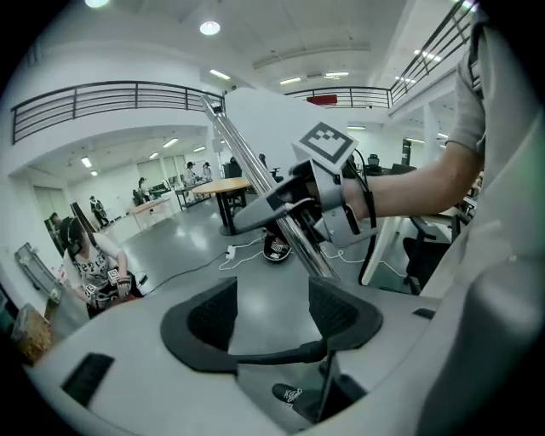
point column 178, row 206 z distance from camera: 3.58 metres.
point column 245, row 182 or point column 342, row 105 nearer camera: Point column 245, row 182.
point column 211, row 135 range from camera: 3.83 metres.
